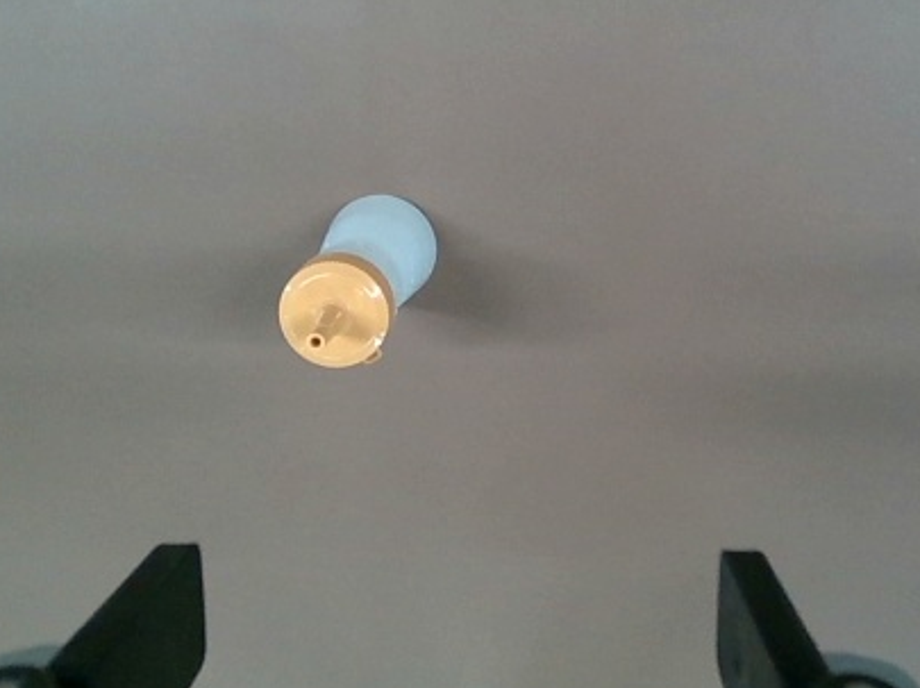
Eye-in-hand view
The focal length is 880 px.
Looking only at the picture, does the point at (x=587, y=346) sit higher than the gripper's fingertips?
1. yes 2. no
1. yes
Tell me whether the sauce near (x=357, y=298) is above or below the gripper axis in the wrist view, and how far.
Up 0.8 centimetres.
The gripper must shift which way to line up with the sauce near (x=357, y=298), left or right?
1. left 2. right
1. left
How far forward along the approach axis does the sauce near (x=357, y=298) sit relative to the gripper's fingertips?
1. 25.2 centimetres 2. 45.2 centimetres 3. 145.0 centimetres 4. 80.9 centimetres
1. 25.2 centimetres
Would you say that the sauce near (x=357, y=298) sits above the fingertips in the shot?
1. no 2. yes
2. yes
